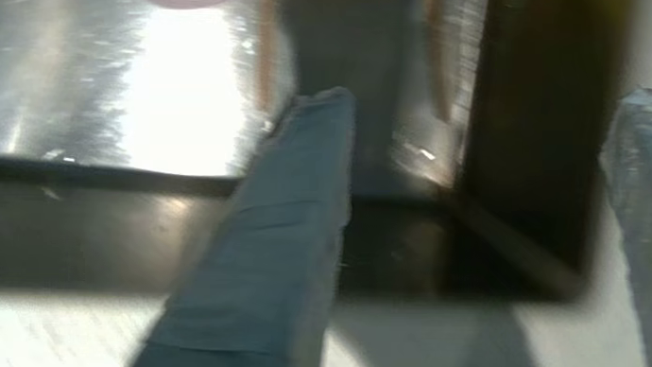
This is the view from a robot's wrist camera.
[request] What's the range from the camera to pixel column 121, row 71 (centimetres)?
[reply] 48.4 cm.
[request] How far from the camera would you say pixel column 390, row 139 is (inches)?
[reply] 20.0 in.
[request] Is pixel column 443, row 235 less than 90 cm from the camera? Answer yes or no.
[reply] Yes.
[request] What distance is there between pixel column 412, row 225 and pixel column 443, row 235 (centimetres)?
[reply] 2.7 cm.
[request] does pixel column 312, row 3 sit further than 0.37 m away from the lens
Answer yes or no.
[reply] Yes.
